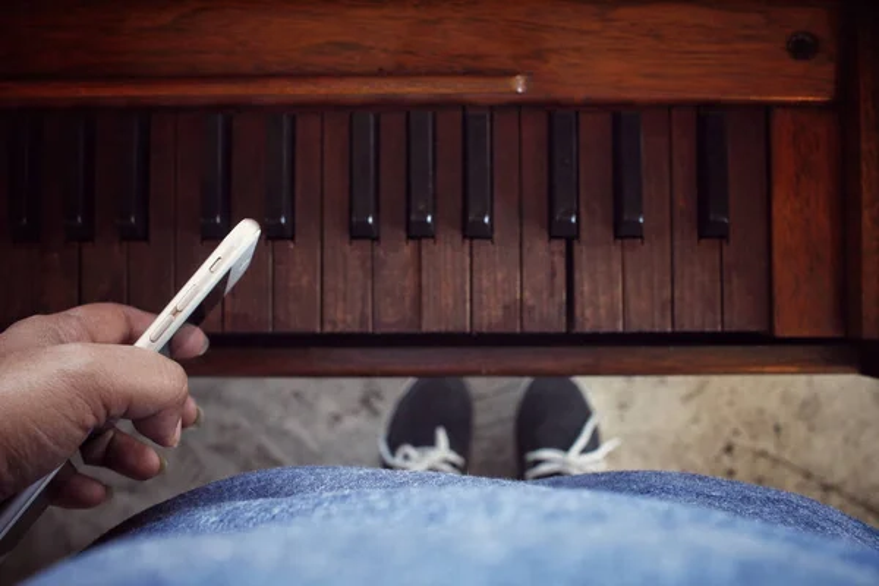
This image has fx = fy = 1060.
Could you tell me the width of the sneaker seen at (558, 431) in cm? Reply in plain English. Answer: Around 10.5 centimeters across.
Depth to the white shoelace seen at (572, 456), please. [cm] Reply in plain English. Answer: Its depth is about 107.5 centimeters.
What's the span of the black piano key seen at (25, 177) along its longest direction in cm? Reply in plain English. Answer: Estimated 9.6 centimeters.
